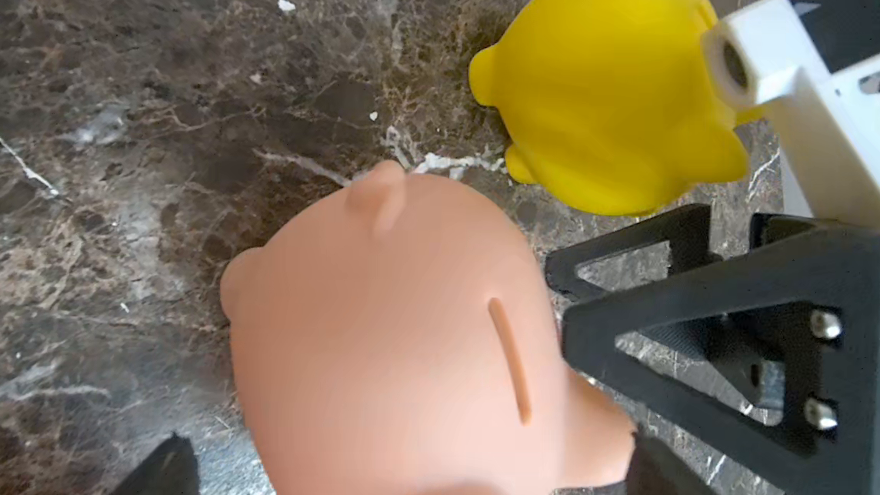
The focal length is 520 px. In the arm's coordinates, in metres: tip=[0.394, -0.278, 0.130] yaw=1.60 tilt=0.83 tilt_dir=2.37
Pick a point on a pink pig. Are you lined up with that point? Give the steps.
Pink pig: at (419, 410)
Going straight down, the gripper lands at: (311, 407)
Error right in the image ~ 0.019 m
Error up in the image ~ -0.001 m
Image right, in the arm's axes = (cos(yaw), sin(yaw)) = (cos(1.60), sin(1.60)) = (-0.029, 1.000)
Image up, in the arm's axes = (-sin(yaw), cos(yaw)) = (-1.000, -0.029)
Move = error right * image right + error up * image up = 0.019 * (-0.029, 1.000) + (-0.001) * (-1.000, -0.029) = (0.000, 0.019) m
New position = tip + move = (0.394, -0.278) + (0.000, 0.019) = (0.394, -0.259) m
Distance to move = sqrt(0.000**2 + 0.019**2) = 0.019 m
Lined up (within 0.02 m)? 0.019 < 0.02, so yes
